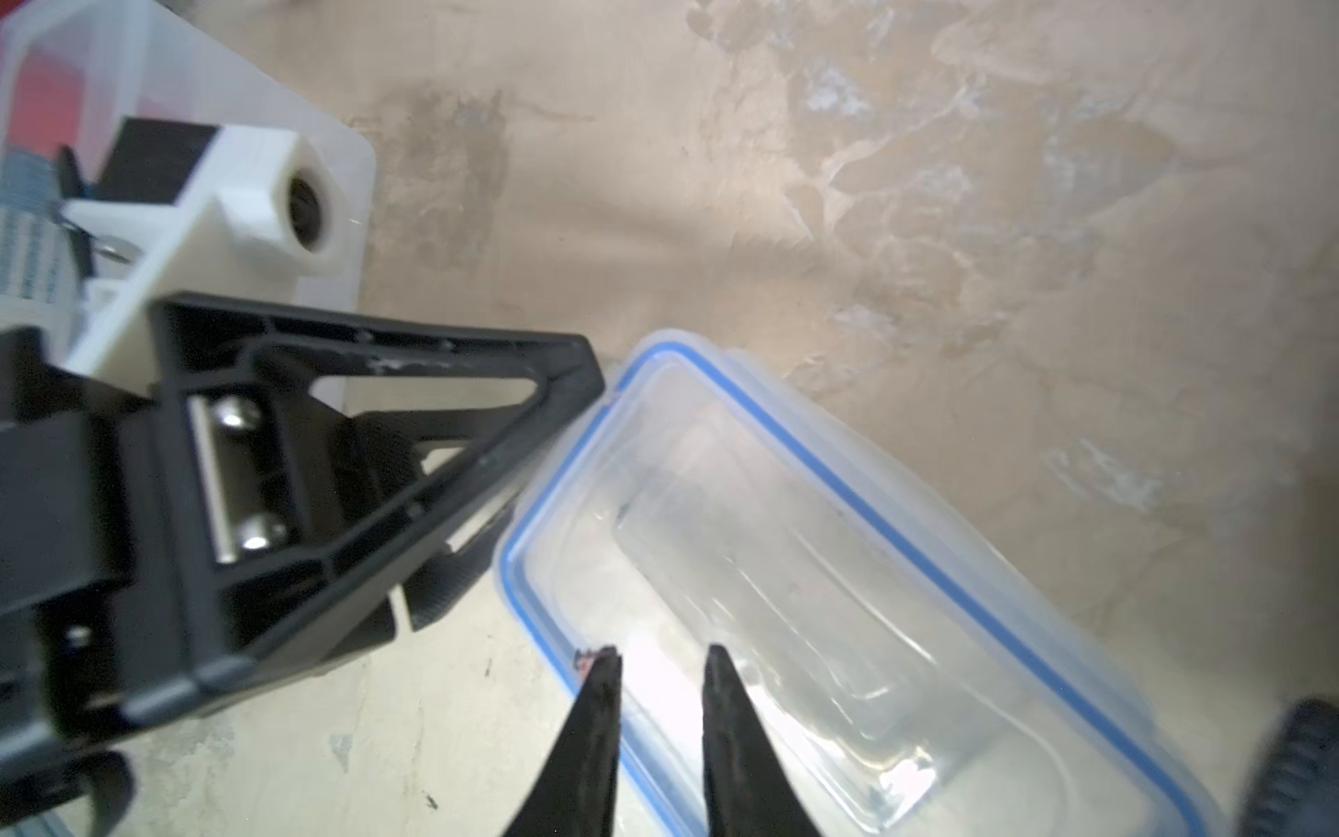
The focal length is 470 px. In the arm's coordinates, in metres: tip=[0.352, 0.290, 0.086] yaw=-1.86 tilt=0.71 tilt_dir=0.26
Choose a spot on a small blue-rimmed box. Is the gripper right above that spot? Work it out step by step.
Small blue-rimmed box: pixel (798, 580)
Where the gripper would land: (749, 604)
Error right in the picture: about 0.016 m
Error up in the picture: about 0.009 m
Picture right, in the arm's axes = (cos(yaw), sin(yaw)) = (cos(-1.86), sin(-1.86)) = (-0.285, -0.958)
Picture up, in the arm's axes = (-sin(yaw), cos(yaw)) = (0.958, -0.285)
Move = error right * picture right + error up * picture up = 0.016 * (-0.285, -0.958) + 0.009 * (0.958, -0.285) = (0.004, -0.018) m
New position = tip + move = (0.352, 0.290) + (0.004, -0.018) = (0.356, 0.272) m
Length of the move = sqrt(0.004^2 + (-0.018)^2) = 0.018 m
Lined up (within 0.02 m)? 0.018 < 0.02, so yes
